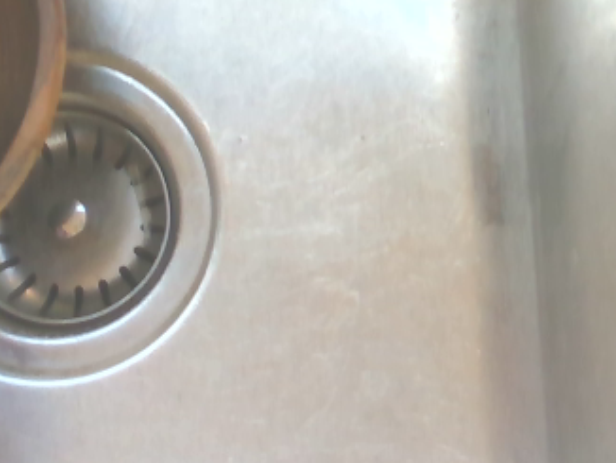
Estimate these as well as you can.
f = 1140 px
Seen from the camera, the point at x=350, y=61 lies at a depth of 0.300 metres.
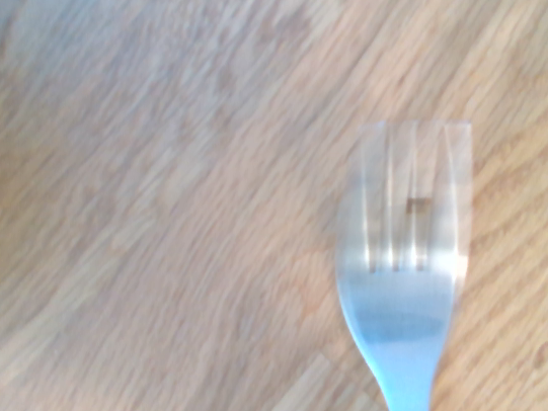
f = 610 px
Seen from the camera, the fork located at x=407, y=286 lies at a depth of 0.144 metres.
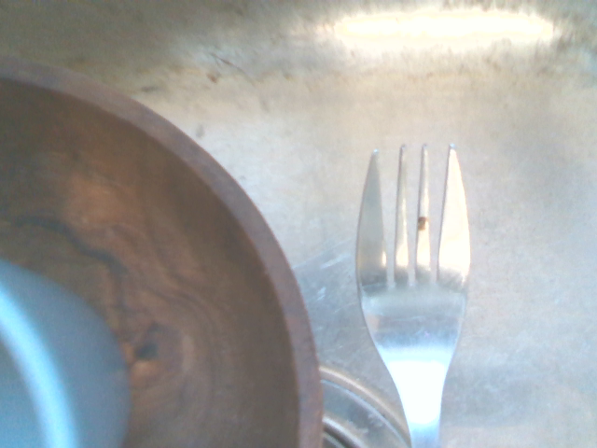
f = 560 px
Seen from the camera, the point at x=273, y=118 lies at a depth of 0.225 metres.
